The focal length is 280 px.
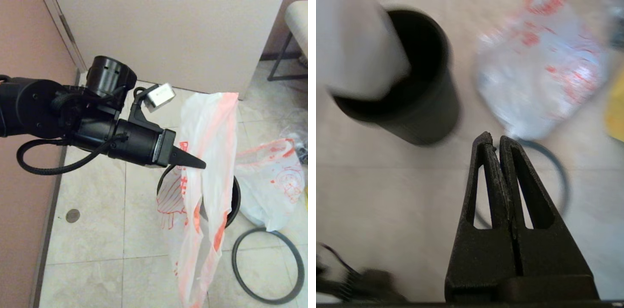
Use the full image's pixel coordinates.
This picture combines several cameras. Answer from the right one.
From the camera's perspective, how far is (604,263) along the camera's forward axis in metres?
0.629

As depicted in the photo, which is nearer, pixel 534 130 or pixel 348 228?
pixel 534 130

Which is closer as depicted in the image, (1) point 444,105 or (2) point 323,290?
(2) point 323,290

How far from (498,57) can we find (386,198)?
0.477m

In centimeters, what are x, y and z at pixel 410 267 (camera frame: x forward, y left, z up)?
(70.0, 15.1, -29.0)

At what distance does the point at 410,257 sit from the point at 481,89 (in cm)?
47.2

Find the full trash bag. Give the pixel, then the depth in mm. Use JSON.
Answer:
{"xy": [543, 72], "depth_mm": 671}

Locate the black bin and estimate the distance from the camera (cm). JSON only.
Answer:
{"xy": [420, 107], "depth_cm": 50.2}

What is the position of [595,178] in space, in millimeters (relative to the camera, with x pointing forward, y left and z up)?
(671, -311, -60)

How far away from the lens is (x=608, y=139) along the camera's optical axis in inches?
26.87

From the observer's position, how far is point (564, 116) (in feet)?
2.080

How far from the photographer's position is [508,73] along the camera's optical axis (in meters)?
0.675

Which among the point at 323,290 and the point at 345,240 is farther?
the point at 345,240

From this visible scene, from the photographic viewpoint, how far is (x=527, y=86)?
632mm

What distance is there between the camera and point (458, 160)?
0.741 meters

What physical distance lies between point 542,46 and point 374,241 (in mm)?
659

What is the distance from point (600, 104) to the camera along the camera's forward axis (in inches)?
27.60

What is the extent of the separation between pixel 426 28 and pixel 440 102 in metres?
0.156

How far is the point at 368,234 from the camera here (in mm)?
738
